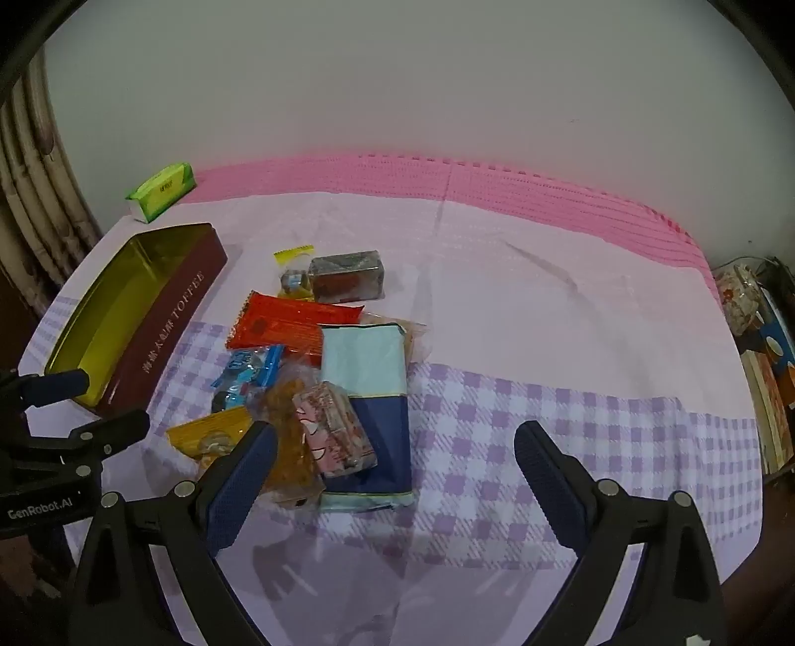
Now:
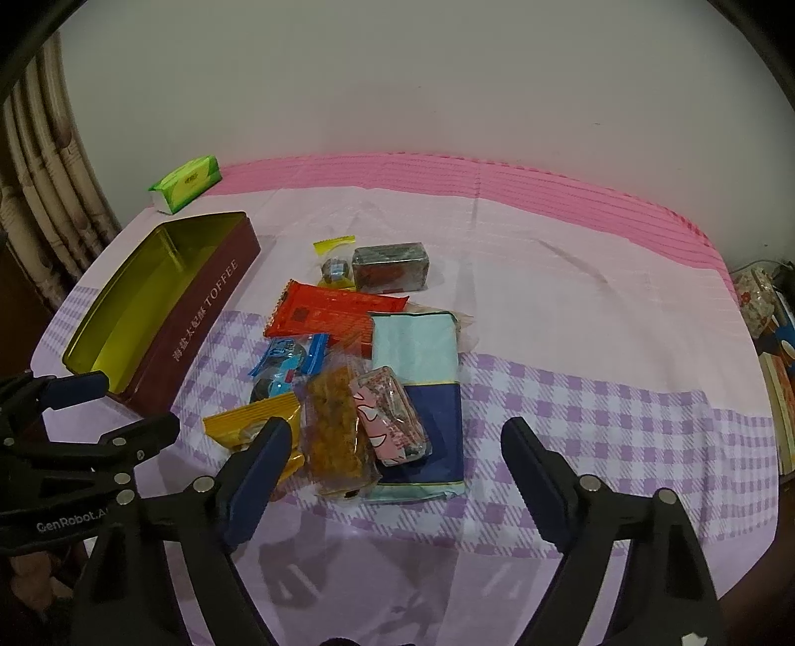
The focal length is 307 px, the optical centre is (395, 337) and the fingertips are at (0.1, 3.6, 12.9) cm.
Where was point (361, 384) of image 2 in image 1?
[303, 399]
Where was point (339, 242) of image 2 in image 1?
[299, 251]
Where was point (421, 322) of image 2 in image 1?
[367, 334]
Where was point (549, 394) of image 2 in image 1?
[506, 404]
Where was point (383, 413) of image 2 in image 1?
[322, 427]
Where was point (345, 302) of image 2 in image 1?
[302, 313]
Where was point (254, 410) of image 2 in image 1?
[210, 422]
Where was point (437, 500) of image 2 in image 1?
[386, 510]
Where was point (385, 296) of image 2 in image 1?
[341, 306]
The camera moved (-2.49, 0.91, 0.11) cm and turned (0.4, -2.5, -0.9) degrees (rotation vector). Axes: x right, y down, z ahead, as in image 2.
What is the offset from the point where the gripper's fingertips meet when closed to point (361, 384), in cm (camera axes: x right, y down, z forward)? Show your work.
In image 1: (303, 399)
Lens distortion: too large to triangulate
Depth ≈ 15.4 cm
Right of the camera = (x − centre x) × depth ÷ focal length = (361 − 395) × 15.4 ÷ 307 = -1.7 cm
Down from the camera = (y − centre y) × depth ÷ focal length = (384 − 337) × 15.4 ÷ 307 = 2.4 cm
From the fingertips = (right, down, depth) − fingertips = (-1.7, 2.4, 15.4) − (0.1, 3.6, 12.9) = (-1.8, -1.2, 2.5) cm
Between the fingers? no
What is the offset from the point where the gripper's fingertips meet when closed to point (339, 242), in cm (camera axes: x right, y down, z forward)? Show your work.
In image 1: (299, 251)
Lens distortion: too large to triangulate
Depth ≈ 27.5 cm
Right of the camera ≈ -5.2 cm
Down from the camera ≈ -8.9 cm
From the fingertips = (right, down, depth) − fingertips = (-5.2, -8.9, 27.5) − (0.1, 3.6, 12.9) = (-5.3, -12.5, 14.6) cm
Between the fingers? no
